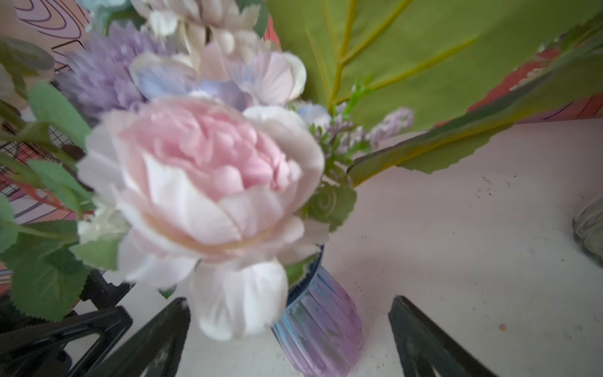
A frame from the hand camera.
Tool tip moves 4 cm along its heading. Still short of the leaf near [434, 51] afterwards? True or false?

false

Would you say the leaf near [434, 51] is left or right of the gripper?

right

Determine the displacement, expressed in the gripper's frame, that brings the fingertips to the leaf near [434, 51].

right 5.3 cm / up 9.4 cm / forward 2.5 cm

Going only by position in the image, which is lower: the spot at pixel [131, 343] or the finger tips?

the spot at pixel [131, 343]

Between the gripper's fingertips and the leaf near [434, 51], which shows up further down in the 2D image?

the gripper's fingertips

